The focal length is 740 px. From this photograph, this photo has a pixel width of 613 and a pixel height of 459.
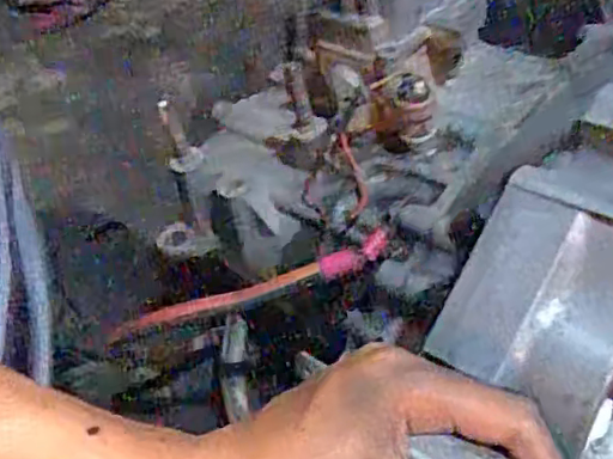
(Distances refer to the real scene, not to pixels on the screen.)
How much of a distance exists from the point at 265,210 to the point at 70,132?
14.2 cm

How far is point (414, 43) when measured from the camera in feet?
1.450

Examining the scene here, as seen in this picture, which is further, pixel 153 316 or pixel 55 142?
pixel 55 142

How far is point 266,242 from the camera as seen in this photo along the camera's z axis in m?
0.511

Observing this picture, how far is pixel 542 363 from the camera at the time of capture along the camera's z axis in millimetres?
258

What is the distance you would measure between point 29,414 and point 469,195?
26.5cm

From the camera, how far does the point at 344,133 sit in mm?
463

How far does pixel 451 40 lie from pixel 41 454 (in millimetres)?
335

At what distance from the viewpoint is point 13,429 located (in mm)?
221

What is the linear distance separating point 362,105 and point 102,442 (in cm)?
28.0

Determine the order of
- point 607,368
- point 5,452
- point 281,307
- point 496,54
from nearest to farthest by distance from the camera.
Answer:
1. point 5,452
2. point 607,368
3. point 281,307
4. point 496,54

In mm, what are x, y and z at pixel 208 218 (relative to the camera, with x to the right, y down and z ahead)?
(-69, -8, 518)

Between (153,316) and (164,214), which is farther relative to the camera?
(164,214)

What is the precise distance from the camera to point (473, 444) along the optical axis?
0.237 metres

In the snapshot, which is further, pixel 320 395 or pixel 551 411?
pixel 551 411

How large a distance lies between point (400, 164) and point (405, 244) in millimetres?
55

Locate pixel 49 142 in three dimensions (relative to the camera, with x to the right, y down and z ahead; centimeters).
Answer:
(-17.3, -5.8, 48.9)

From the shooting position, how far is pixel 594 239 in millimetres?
260

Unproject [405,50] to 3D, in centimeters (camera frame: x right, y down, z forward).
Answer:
(5.9, -10.7, 44.3)

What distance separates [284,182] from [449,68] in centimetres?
13.0

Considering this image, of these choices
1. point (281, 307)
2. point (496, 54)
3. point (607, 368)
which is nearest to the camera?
point (607, 368)

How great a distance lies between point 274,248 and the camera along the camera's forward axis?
50.8 centimetres

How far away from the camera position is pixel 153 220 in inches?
20.47
